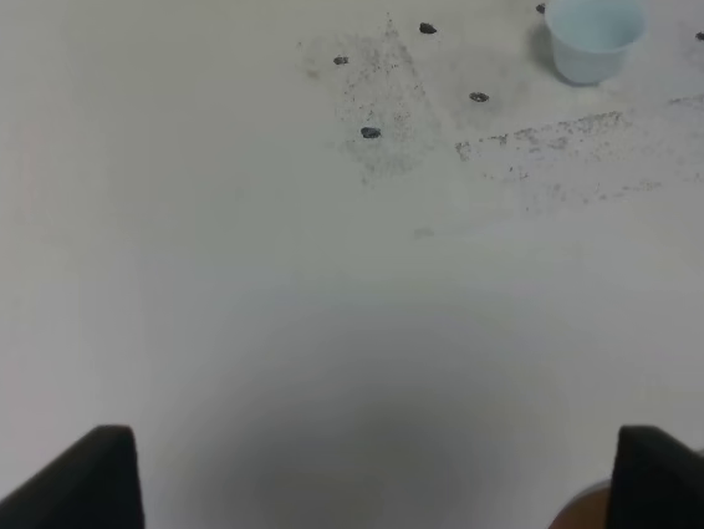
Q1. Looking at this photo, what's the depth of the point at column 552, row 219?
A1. about 39.5 centimeters

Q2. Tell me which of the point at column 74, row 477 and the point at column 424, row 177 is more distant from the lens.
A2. the point at column 424, row 177

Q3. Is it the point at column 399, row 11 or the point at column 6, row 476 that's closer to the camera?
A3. the point at column 6, row 476

